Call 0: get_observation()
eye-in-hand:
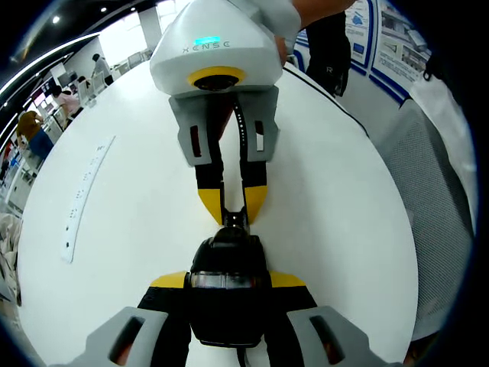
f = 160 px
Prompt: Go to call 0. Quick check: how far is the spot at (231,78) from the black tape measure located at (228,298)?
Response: 10.5 cm

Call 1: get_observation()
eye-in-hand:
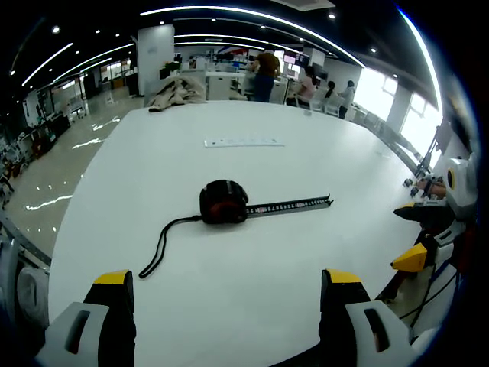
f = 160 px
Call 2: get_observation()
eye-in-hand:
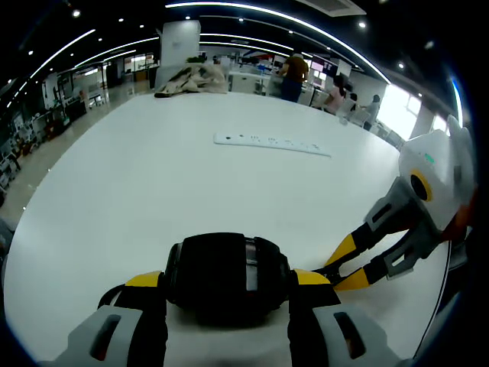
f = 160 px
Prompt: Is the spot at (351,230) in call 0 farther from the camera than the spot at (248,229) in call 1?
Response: nope

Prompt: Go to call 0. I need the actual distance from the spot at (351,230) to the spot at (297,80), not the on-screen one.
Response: 47.3 cm

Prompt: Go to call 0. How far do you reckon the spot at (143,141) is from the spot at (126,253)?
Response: 20.7 cm

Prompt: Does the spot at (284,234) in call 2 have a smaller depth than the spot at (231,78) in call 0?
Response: nope

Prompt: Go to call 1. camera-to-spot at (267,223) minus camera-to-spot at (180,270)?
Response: 8.4 cm

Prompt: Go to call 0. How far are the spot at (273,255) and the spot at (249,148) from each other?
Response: 10.7 cm

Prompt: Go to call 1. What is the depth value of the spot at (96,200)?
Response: 31.5 cm

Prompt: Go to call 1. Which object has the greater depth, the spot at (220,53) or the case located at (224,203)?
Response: the spot at (220,53)

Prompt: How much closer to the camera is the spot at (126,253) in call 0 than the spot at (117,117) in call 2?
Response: 26.0 cm

